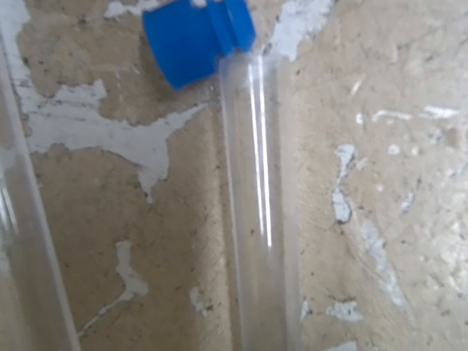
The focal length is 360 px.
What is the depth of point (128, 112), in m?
0.091
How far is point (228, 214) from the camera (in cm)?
9.3
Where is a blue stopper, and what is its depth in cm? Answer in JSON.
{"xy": [194, 34], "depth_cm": 7.8}
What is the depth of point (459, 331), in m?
0.092
